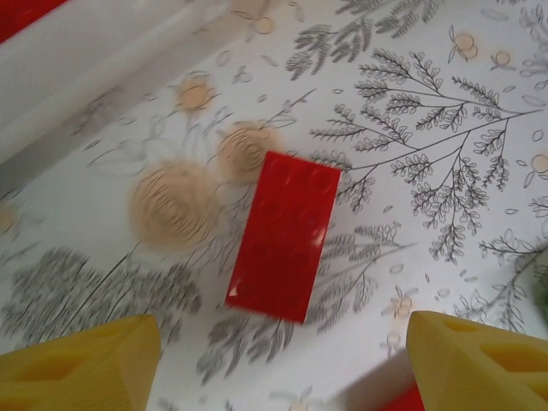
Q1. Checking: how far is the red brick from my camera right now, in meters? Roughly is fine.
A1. Roughly 0.13 m

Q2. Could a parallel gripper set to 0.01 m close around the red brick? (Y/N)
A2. N

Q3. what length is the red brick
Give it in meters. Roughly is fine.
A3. Roughly 0.06 m

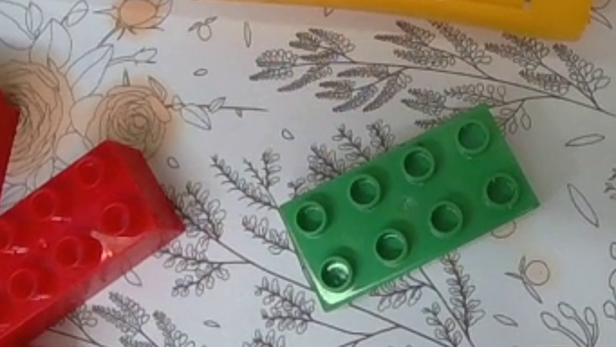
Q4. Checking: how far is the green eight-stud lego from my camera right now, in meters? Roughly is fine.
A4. Roughly 0.19 m

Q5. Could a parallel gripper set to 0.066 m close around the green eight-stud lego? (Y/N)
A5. Y

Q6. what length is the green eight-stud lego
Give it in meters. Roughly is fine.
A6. Roughly 0.06 m

